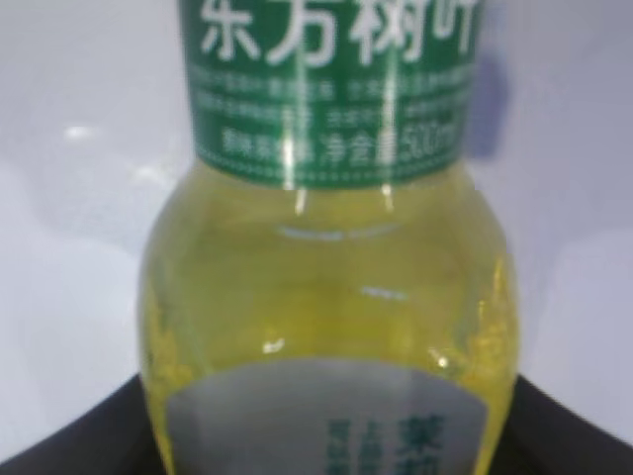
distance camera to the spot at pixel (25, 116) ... 127 mm
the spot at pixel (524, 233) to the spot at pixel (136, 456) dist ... 119 mm
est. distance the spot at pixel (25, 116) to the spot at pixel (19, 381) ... 97 mm
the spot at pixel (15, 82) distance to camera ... 123 mm
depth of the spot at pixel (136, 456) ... 65 mm
